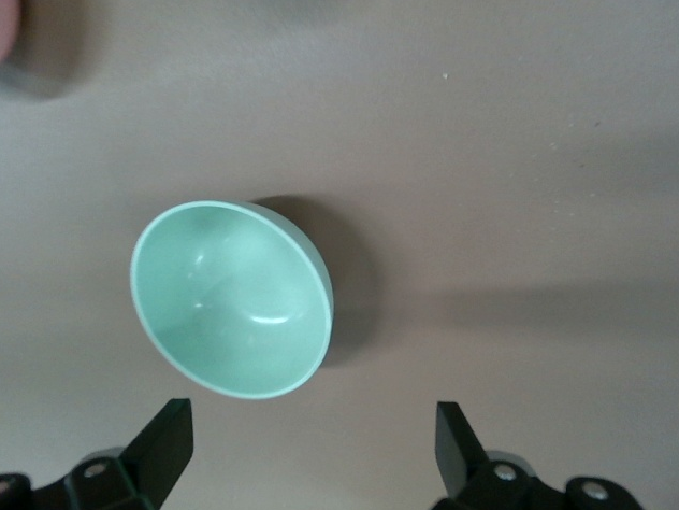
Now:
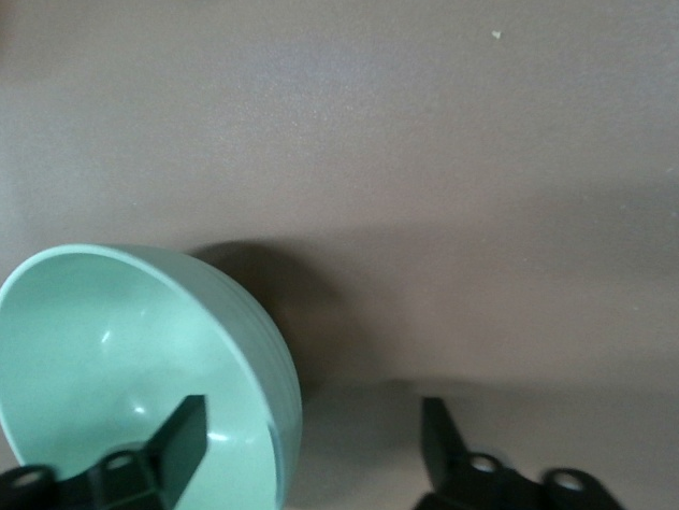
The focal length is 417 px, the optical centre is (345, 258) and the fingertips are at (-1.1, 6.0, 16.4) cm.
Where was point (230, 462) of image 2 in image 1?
[287, 330]
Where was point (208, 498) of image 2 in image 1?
[270, 356]
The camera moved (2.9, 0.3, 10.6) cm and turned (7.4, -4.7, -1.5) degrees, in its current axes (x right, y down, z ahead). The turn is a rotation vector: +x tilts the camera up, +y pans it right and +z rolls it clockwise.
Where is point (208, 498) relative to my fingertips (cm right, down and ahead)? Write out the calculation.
Same point in image 1: (270, 356)
Lens distortion: small
With the camera's turn undone = (270, 356) rotated by (-7.4, 4.7, 1.5) degrees = (299, 412)
Shift in x = 299 - 208 = 91 px
Pixels from centre = 299 - 345 = -46 px
Depth = (focal length * move right - pixels from centre * move ahead) / shift = (417 * 2.9 - (-46) * 10.6) / 91 = (1209.3 - (-487.6)) / 91 = 1696.9 / 91 = 18.6 cm
Right of the camera = (x - centre x) * depth / focal length = (208 - 345) * 18.6 / 417 = -6.1 cm
Down from the camera = (y - centre y) * depth / focal length = (498 - 258) * 18.6 / 417 = 10.7 cm
From the fingertips = (right, down, depth) - fingertips = (-6.1, 10.7, 18.6) - (-1.1, 6.0, 16.4) = (-5.0, 4.7, 2.2) cm
If I closed now, would that point be between the fingertips? no
